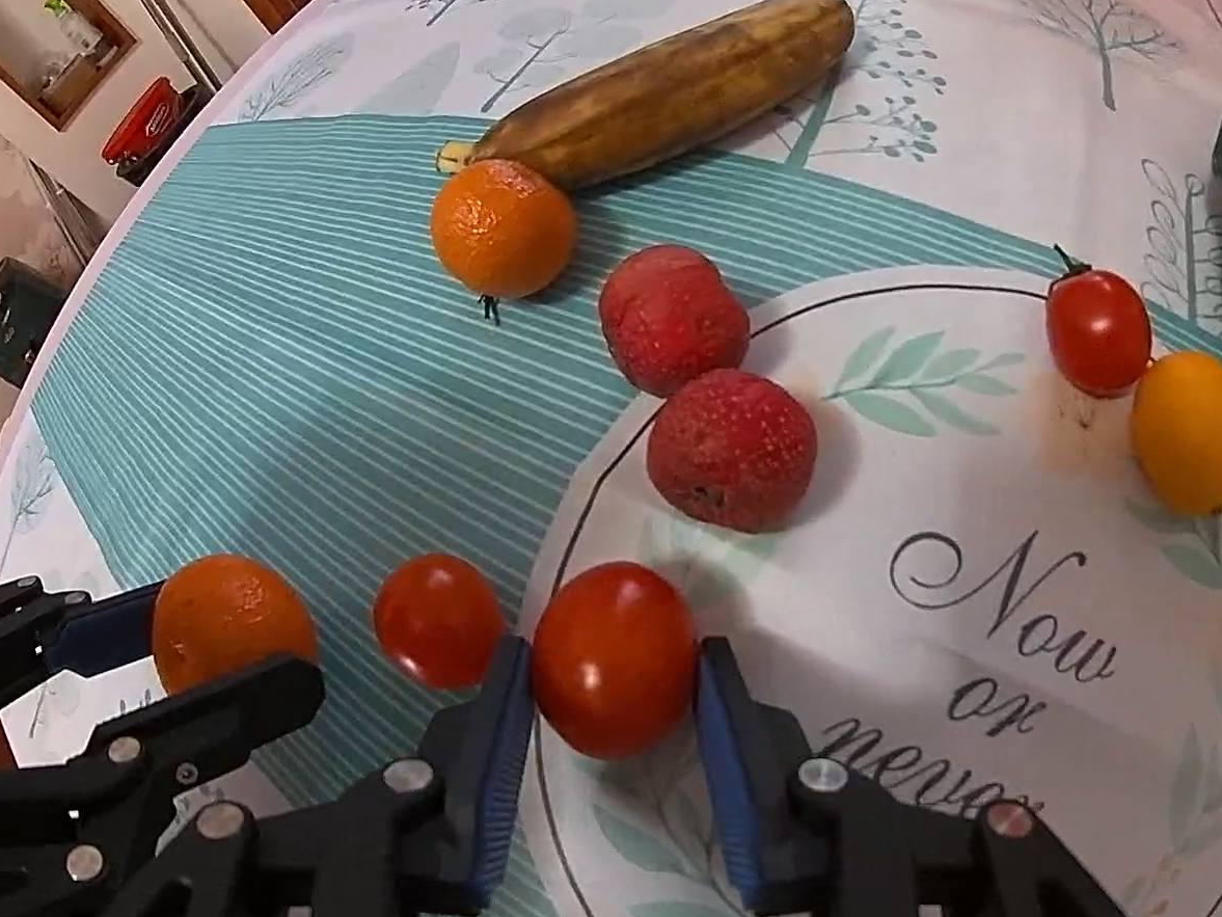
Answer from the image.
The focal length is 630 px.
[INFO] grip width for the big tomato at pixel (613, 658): 3 cm
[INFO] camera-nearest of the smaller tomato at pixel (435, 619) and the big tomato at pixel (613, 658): the big tomato
